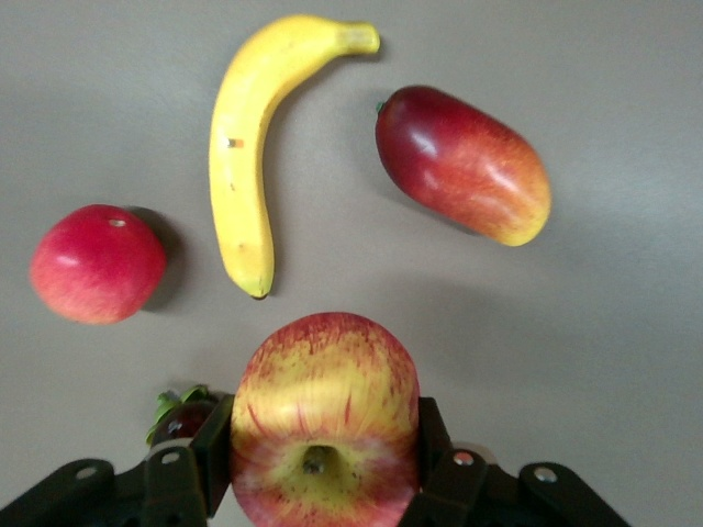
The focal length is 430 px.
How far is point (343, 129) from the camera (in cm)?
28.9
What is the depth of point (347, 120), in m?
0.29
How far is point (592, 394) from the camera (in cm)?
31.9
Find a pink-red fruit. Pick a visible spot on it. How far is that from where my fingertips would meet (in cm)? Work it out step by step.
Where the fingertips would meet: pixel (328, 429), depth ≈ 16.4 cm
Pink-red fruit: pixel (98, 264), depth ≈ 25.9 cm
Forward = object depth - fingertip depth = 25.9 - 16.4 = 9.5 cm
Right of the fingertips ≈ -14.7 cm
Down from the fingertips ≈ -6.5 cm
Total distance = sqrt(forward^2 + right^2 + down^2) = sqrt(9.5^2 + (-14.7)^2 + (-6.5)^2) = 18.7 cm
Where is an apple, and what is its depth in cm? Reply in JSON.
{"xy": [325, 421], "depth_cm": 12.1}
